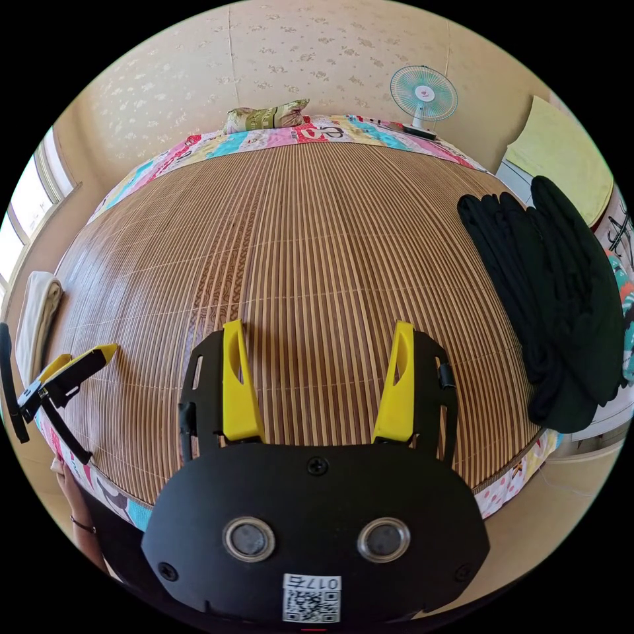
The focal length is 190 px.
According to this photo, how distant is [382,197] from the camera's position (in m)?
0.284

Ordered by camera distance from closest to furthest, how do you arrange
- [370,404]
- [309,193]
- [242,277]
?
1. [370,404]
2. [242,277]
3. [309,193]

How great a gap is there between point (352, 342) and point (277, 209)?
241 mm

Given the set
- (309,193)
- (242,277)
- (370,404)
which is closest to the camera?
(370,404)

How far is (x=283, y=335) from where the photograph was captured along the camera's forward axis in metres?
0.175

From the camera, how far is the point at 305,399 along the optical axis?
0.496 feet

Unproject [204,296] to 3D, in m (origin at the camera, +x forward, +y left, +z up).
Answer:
(0.194, 0.134, 0.033)

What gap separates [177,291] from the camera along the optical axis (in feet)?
0.651

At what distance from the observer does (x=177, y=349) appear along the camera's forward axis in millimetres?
167

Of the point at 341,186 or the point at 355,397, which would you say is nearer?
the point at 355,397

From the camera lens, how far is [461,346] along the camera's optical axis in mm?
172

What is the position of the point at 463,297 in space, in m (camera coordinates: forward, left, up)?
(0.199, -0.188, 0.036)

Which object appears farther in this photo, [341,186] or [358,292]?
[341,186]

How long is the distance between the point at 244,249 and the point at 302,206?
0.122m

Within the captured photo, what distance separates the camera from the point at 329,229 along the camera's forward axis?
0.239 metres

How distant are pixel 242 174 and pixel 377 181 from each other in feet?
1.015

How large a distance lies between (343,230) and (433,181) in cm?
36.2

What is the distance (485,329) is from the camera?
0.181 meters

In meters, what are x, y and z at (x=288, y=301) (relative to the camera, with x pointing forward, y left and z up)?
(0.190, 0.031, 0.024)

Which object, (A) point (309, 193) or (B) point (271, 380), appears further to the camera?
(A) point (309, 193)

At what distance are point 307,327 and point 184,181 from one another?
0.582m

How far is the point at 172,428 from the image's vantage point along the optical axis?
134mm

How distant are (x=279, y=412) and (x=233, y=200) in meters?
0.357
